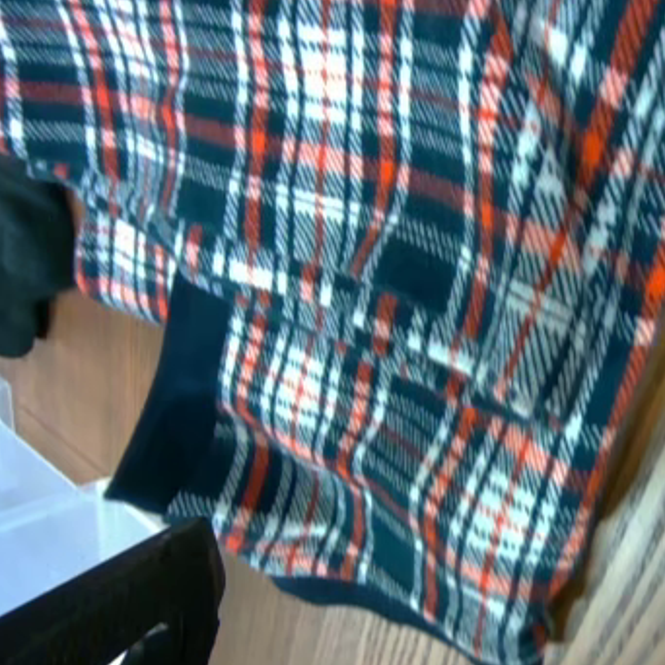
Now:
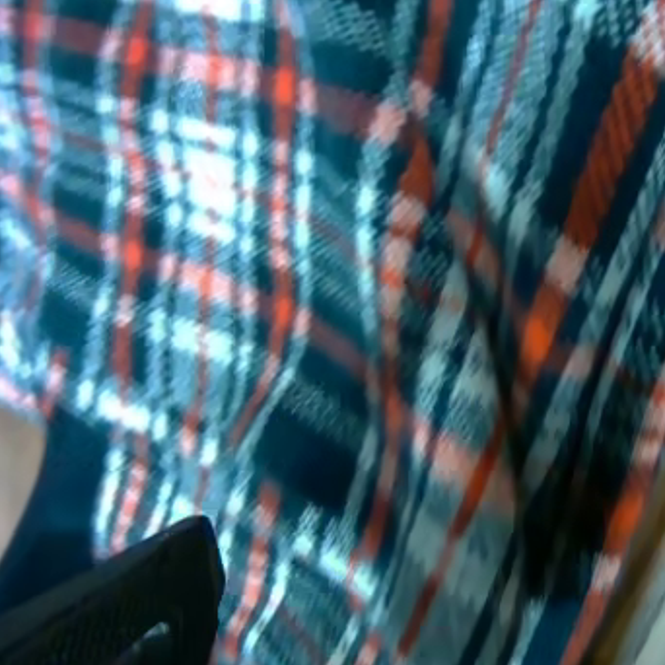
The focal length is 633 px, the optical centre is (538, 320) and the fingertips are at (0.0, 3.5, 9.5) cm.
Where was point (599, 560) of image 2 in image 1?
[640, 319]
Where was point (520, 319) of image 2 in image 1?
[579, 134]
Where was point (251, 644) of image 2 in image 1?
[360, 457]
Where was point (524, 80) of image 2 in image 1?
out of view
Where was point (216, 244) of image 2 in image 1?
[329, 125]
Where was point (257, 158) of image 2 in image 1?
[364, 51]
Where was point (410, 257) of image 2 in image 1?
[499, 96]
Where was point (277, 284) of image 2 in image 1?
[381, 150]
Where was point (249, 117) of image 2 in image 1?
[357, 19]
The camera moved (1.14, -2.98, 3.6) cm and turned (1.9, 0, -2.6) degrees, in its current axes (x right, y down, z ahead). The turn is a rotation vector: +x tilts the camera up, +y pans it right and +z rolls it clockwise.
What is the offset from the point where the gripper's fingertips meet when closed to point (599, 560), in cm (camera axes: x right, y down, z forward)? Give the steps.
Match in image 1: (640, 319)
Lens distortion: small
Corrected for the turn = (640, 319) rotated by (-1.9, 0, 2.6) degrees = (640, 345)
Parallax in y = 345 - 560 = -215 px
Pixels from centre = 345 - 320 = 25 px
Depth = (focal length * move down - pixels from centre * move ahead) / parallax = (633 * (-2.98) - 25 * 3.6) / (-215) = (-1886.34 - 90) / (-215) = -1976.34 / (-215) = 9.2 cm
Right of the camera = (x - centre x) * depth / focal length = (599 - 538) * 9.2 / 633 = 0.9 cm
Down from the camera = (y - centre y) * depth / focal length = (560 - 320) * 9.2 / 633 = 3.5 cm
From the fingertips = (right, down, depth) - fingertips = (0.9, 3.5, 9.2) - (0.0, 3.5, 9.5) = (0.9, 0.0, -0.3) cm
Between the fingers? yes
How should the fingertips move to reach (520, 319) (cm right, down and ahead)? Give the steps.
Match in image 1: (579, 134)
Lens distortion: small
Corrected for the turn = (579, 134) rotated by (-1.9, 0, 2.6) degrees = (586, 159)
Parallax in y = 159 - 319 = -160 px
Pixels from centre = 159 - 320 = -161 px
Depth = (focal length * move down - pixels from centre * move ahead) / parallax = (633 * (-2.98) - (-161) * 3.6) / (-160) = (-1886.34 - (-579.6)) / (-160) = -1306.74 / (-160) = 8.2 cm
Right of the camera = (x - centre x) * depth / focal length = (520 - 538) * 8.2 / 633 = -0.2 cm
Down from the camera = (y - centre y) * depth / focal length = (319 - 320) * 8.2 / 633 = 0.0 cm
From the fingertips = (right, down, depth) - fingertips = (-0.2, 0.0, 8.2) - (0.0, 3.5, 9.5) = (-0.2, -3.5, -1.3) cm
Between the fingers? no
